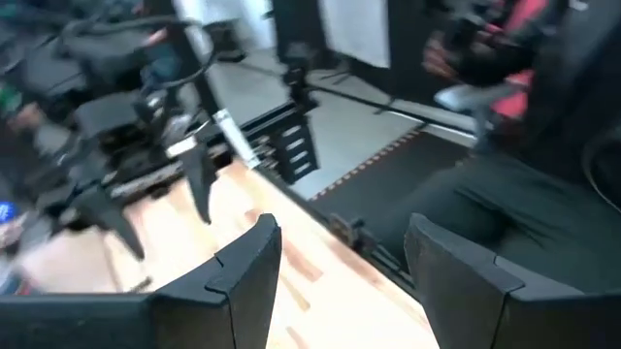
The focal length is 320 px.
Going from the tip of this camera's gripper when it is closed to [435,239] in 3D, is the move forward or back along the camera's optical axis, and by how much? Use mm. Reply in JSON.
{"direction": "back", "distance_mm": 26}

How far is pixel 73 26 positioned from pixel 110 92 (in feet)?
0.266

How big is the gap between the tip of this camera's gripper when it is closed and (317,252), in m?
0.373

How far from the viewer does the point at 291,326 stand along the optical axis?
38.9cm

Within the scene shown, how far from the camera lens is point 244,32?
4435mm

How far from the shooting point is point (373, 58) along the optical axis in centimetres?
275.8

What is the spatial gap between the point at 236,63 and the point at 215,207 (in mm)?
4391

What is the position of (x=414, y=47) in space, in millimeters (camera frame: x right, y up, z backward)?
(755, 977, -2334)

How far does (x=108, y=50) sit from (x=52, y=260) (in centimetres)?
49.2

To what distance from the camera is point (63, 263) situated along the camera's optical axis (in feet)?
1.876

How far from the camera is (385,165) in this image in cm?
204.0

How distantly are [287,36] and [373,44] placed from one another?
52.66 inches

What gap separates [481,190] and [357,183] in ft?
4.604

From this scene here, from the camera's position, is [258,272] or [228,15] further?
[228,15]

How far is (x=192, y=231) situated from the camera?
0.569 meters

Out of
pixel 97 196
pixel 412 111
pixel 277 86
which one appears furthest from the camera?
pixel 277 86

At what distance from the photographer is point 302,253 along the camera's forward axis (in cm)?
47.6

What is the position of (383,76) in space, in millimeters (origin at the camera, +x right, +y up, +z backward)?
(629, 913, -2815)

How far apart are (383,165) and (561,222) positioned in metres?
1.602

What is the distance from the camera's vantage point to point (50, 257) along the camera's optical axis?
1.941ft

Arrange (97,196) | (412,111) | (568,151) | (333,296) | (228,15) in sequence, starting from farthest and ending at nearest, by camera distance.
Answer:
(228,15), (412,111), (568,151), (333,296), (97,196)

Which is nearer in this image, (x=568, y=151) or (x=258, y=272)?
(x=258, y=272)

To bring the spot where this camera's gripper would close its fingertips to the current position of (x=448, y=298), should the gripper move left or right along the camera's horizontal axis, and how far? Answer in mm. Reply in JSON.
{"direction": "right", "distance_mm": 23}

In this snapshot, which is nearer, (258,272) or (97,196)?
(258,272)

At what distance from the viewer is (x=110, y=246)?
582 mm

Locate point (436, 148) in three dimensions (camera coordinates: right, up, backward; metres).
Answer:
(0.805, 0.190, -2.060)

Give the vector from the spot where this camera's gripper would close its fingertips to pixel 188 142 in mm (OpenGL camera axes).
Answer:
(-137, 55, -209)
